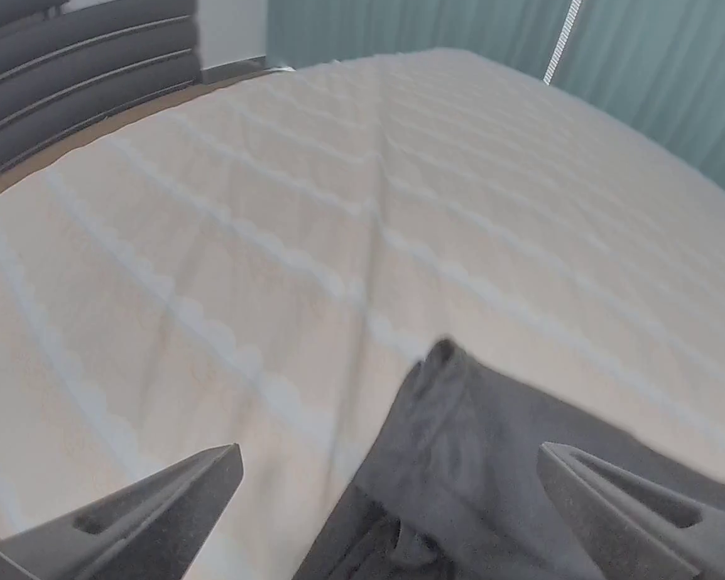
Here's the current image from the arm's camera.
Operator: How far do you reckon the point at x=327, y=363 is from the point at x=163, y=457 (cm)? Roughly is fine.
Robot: 10cm
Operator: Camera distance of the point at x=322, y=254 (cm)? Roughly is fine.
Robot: 24cm
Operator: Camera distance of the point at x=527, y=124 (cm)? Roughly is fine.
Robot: 52cm
